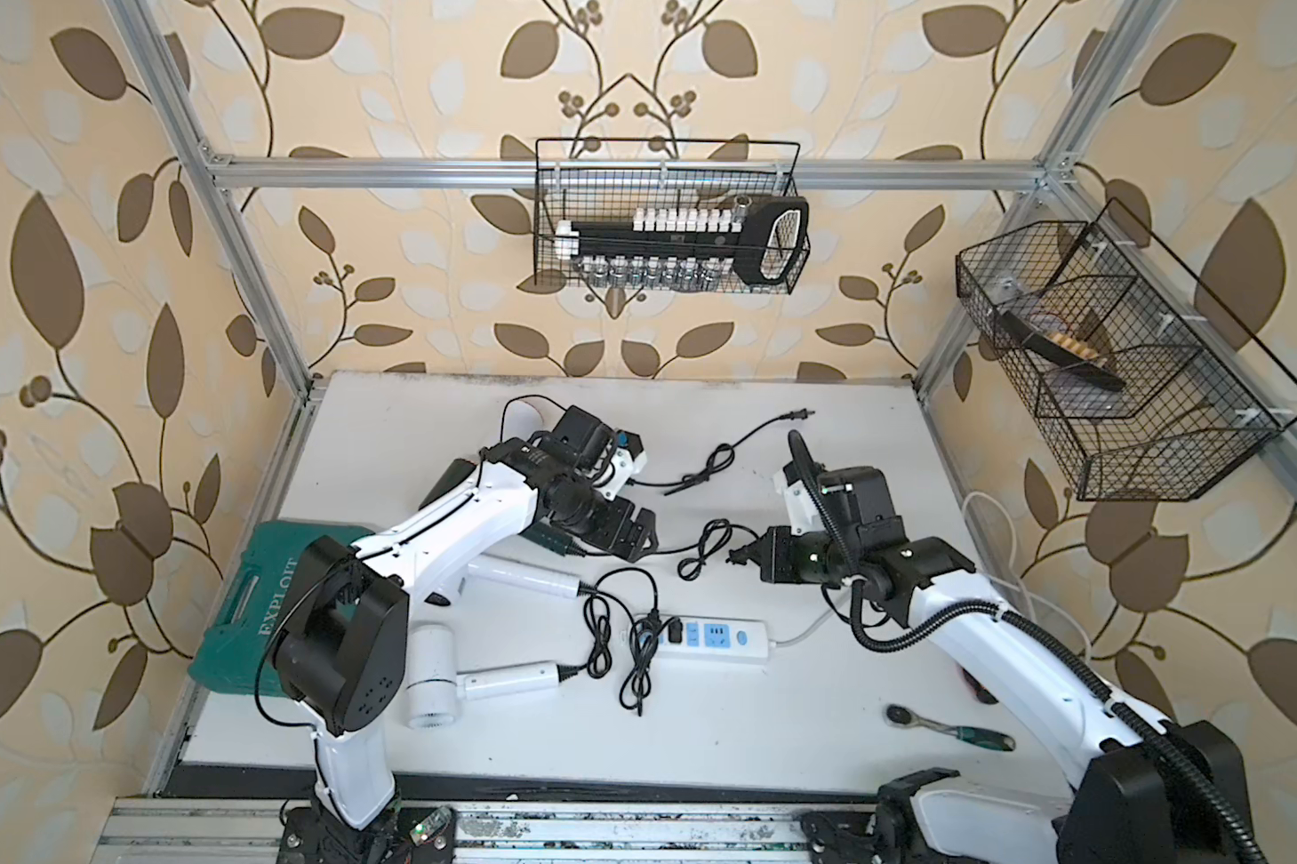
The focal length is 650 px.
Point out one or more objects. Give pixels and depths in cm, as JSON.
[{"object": "white blue power strip", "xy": [721, 638], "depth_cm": 88.7}, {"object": "dark green hair dryer", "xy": [552, 538], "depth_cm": 97.8}, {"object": "white hair dryer", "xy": [434, 689], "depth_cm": 82.2}, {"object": "white hair dryer", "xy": [722, 457], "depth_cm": 111.0}, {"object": "socket set rail black", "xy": [762, 237], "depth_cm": 85.1}, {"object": "small green led board", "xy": [430, 824], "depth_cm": 75.8}]
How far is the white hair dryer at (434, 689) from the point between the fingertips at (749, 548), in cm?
44.1
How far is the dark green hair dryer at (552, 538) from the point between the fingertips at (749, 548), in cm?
28.9
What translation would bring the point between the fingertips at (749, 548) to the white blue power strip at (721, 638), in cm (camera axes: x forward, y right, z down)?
3.2, -3.0, 12.7
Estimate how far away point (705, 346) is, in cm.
120.7
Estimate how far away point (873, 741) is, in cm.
84.7
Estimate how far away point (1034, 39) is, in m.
0.813
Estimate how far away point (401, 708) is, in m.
0.832
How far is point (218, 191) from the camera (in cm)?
95.5
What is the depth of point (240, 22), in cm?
81.4
